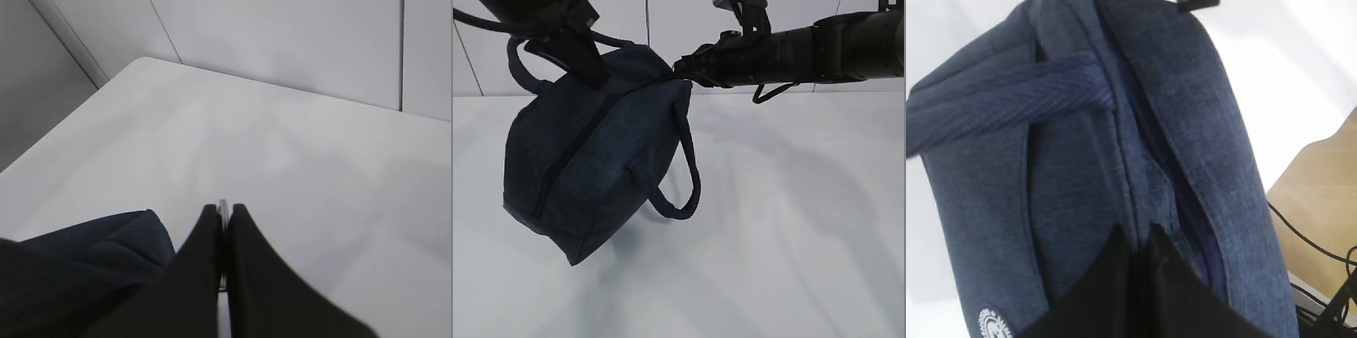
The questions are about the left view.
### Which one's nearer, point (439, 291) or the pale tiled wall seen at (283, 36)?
point (439, 291)

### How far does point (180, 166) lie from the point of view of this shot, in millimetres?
The depth is 471 mm.

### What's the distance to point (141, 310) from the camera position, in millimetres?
Approximately 63 mm.

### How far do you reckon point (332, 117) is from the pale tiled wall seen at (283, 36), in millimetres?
118 mm or so.

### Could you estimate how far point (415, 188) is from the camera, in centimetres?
Roughly 32.7 cm.

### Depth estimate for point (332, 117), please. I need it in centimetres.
The depth is 42.5 cm.

